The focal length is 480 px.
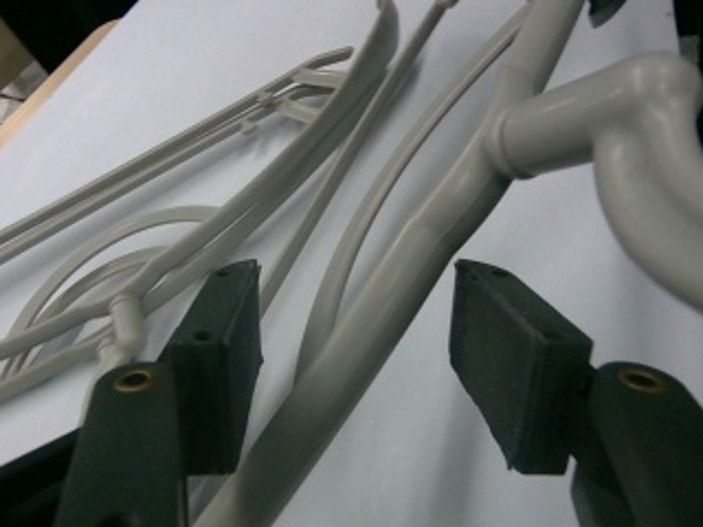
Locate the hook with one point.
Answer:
[664, 165]

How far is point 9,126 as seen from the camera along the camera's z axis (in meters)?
0.473

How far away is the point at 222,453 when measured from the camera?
78mm

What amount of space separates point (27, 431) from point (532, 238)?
0.792ft

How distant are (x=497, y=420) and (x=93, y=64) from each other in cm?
51.6

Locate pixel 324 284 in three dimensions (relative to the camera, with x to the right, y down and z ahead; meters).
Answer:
(-0.012, 0.009, 0.202)

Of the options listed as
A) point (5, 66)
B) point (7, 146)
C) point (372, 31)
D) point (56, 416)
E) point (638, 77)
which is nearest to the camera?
point (638, 77)

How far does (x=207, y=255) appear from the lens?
0.233 meters

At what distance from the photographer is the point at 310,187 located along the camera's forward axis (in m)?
0.261

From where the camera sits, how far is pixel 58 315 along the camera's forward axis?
21.6 centimetres

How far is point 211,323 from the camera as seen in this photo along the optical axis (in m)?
0.079

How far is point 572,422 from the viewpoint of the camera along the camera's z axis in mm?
76

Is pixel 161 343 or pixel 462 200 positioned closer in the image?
pixel 462 200

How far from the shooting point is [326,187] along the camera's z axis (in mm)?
251

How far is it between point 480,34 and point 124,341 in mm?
276

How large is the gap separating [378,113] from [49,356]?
21.8 centimetres

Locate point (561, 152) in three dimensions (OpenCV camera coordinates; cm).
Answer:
(3.3, -1.8, 7.8)

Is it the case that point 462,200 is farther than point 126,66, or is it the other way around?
point 126,66
